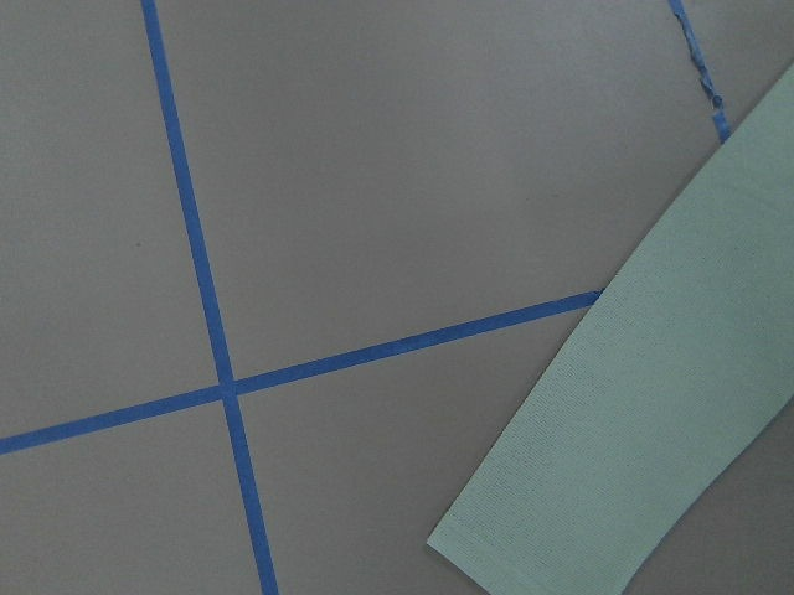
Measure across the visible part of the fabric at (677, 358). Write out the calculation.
True size ~ 14.4 cm
Opposite edges: (601, 299), (764, 426)
Size in pixels = sqrt((764 - 601)**2 + (426 - 299)**2) = 207 px
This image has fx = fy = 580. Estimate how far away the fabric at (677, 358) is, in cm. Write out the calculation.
Distance = focal length * true size / size in pixels = 580 * 14.4 / 207 = 40.3 cm
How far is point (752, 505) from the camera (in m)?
0.395
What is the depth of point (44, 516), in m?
0.373
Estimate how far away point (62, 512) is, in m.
0.374
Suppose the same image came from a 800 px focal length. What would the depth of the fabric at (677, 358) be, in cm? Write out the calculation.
Distance = focal length * true size / size in pixels = 800 * 14.4 / 207 = 55.7 cm
